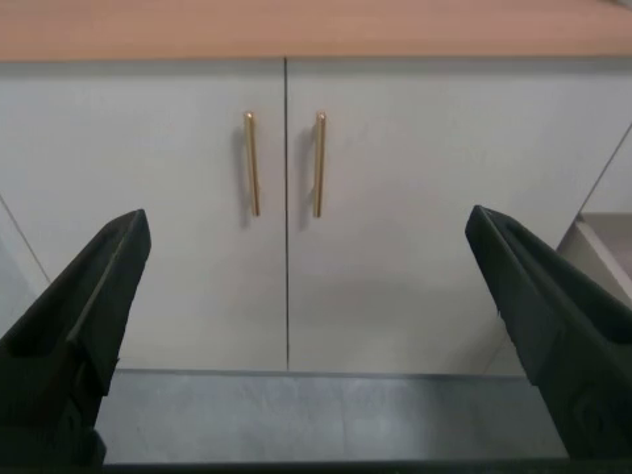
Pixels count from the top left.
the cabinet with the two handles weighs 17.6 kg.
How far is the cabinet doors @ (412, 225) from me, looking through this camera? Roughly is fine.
I'd say 25 inches.

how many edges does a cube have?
twelve edges

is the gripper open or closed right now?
it's open, with a wide gap between the two fingers.

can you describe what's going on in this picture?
the camera is looking straight at a pair of pale cabinet doors with slim upright handles, under a wood-toned top. two dark gripper fingers reach in from the left and right edges, and there's a grey surface below the doors. at the far right, part of what looks like a pulled-out drawer is visible.

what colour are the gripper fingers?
they're very dark, close to black.

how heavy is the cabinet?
it weighs 17.6 kg.

